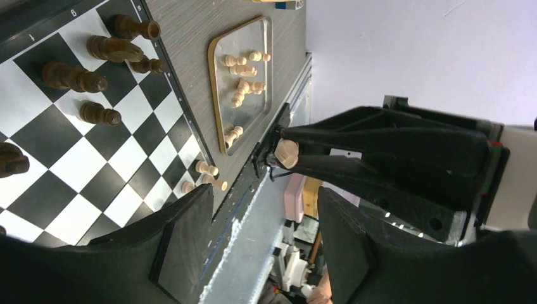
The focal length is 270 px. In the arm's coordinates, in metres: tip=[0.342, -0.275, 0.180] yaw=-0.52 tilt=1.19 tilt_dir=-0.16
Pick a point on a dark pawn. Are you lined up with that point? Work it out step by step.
Dark pawn: pixel (95, 114)
Going straight down, the gripper lands at: (78, 137)
Offset right in the image ≈ 0.011 m
Offset up in the image ≈ 0.015 m
Image right, in the arm's axes = (cos(yaw), sin(yaw)) = (cos(-0.52), sin(-0.52)) = (0.868, -0.497)
Image up, in the arm's axes = (-sin(yaw), cos(yaw)) = (0.497, 0.868)
Move = offset right × image right + offset up × image up = 0.011 × (0.868, -0.497) + 0.015 × (0.497, 0.868) = (0.017, 0.008) m
New position = tip + move = (0.342, -0.275) + (0.017, 0.008) = (0.359, -0.267) m
Length of the move = √(0.017² + 0.008²) = 0.019 m
Lined up (within 0.02 m)? 0.019 < 0.02, so yes
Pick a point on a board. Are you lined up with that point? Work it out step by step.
Board: pixel (105, 174)
Going straight down, the gripper lands at: (78, 137)
Offset right in the image ≈ 0.010 m
Offset up in the image ≈ -0.040 m
Image right, in the arm's axes = (cos(yaw), sin(yaw)) = (cos(-0.52), sin(-0.52)) = (0.868, -0.497)
Image up, in the arm's axes = (-sin(yaw), cos(yaw)) = (0.497, 0.868)
Move = offset right × image right + offset up × image up = 0.010 × (0.868, -0.497) + (-0.040) × (0.497, 0.868) = (-0.011, -0.040) m
New position = tip + move = (0.342, -0.275) + (-0.011, -0.040) = (0.331, -0.315) m
Length of the move = √((-0.011)² + (-0.040)²) = 0.041 m
Lined up (within 0.02 m)? 0.041 ≥ 0.02, so no
